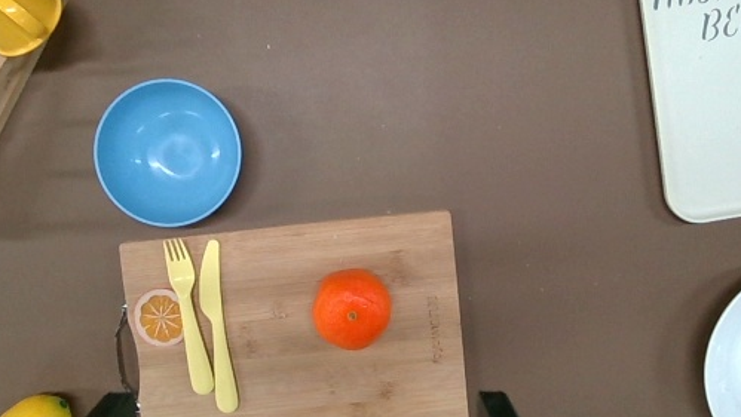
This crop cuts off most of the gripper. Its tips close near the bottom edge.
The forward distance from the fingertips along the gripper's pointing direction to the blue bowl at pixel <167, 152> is 40.8 cm.
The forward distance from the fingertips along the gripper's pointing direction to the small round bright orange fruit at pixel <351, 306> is 34.5 cm.
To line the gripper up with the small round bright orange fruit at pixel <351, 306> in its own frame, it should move 1.5 cm to the right and 7.4 cm down.
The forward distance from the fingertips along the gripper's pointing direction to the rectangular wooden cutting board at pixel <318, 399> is 40.1 cm.
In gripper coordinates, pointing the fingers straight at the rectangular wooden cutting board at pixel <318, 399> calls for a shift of 1.7 cm to the left and 18.8 cm down.
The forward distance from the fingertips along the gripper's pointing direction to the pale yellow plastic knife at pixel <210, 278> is 40.1 cm.
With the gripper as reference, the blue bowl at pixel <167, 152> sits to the left.
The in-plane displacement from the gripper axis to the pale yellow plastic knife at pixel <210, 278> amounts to 12.4 cm to the left and 6.3 cm down.
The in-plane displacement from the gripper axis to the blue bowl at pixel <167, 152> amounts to 16.5 cm to the left and 6.1 cm up.
